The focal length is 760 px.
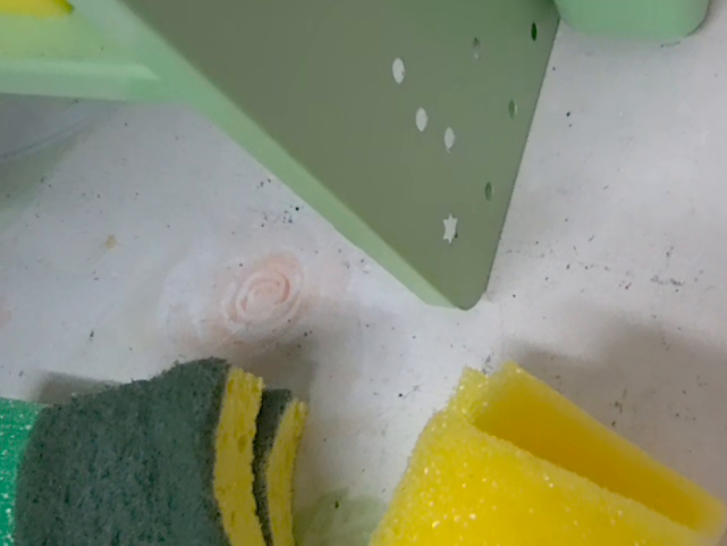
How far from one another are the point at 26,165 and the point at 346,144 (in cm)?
26.3

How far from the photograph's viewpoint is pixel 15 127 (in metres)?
0.435

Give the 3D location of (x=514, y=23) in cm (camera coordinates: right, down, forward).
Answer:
(5.3, -7.9, 26.2)

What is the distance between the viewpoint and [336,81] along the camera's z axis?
195 millimetres

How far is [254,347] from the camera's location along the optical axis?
30.7cm

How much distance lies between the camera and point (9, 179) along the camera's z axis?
0.420 meters

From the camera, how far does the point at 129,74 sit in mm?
178

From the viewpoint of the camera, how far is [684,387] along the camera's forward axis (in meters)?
0.215

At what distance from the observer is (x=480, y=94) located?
0.250 m

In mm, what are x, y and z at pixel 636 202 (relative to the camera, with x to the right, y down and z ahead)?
(92, -22, 245)

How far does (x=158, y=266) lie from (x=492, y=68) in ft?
0.542

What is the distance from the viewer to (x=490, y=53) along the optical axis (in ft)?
0.827

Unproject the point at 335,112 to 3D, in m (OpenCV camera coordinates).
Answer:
(-0.004, -0.035, 0.197)

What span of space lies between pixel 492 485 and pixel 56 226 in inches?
11.03

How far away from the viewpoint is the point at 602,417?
22.5 centimetres

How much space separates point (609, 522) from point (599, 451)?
3.3cm

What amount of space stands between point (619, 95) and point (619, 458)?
13.7 centimetres
